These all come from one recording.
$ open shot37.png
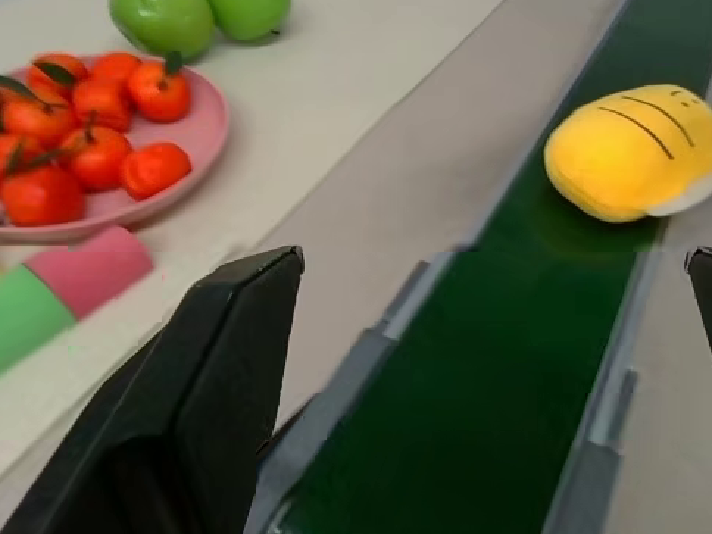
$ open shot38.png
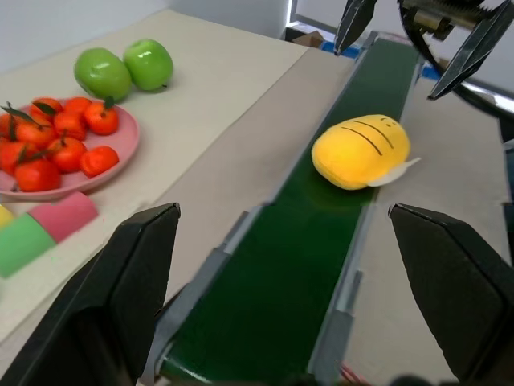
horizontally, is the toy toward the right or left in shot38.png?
right

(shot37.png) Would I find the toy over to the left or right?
right

